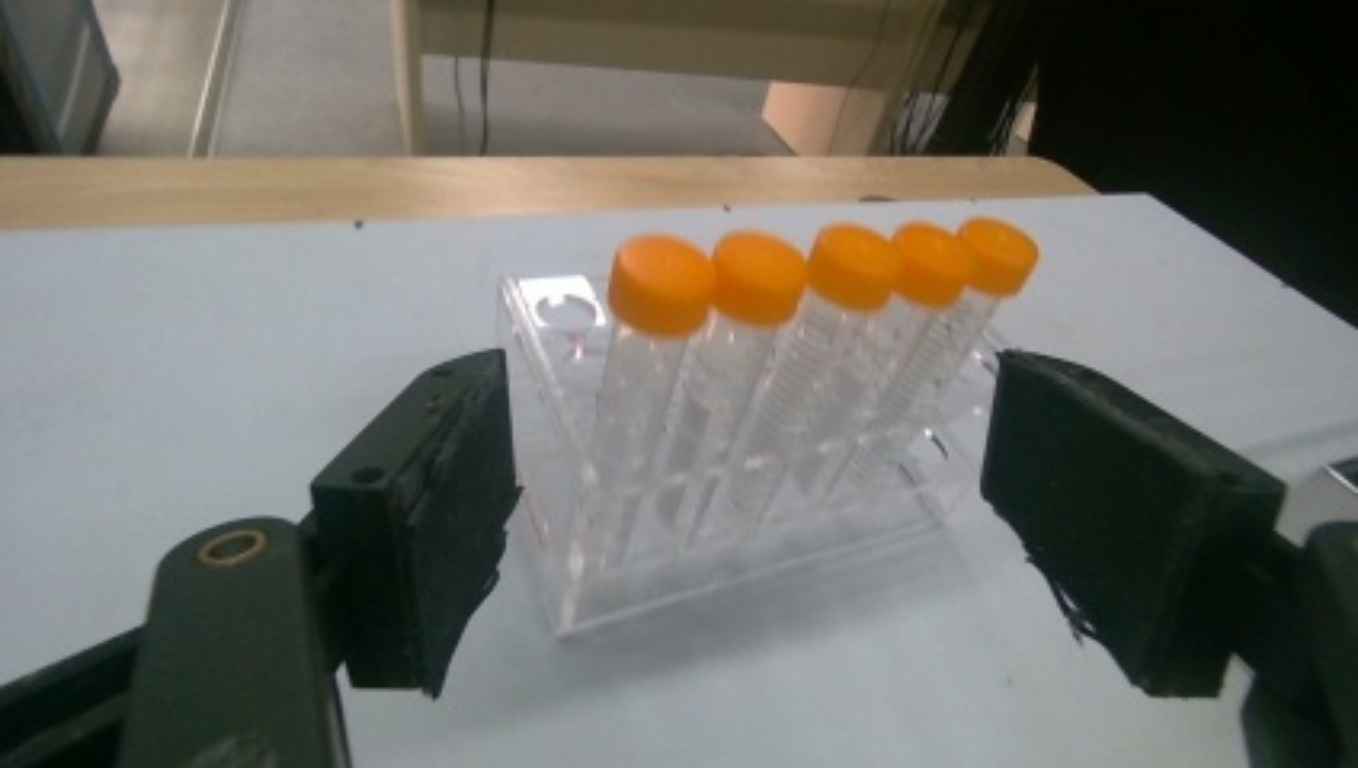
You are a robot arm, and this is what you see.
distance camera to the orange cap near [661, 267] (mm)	137
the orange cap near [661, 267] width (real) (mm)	19
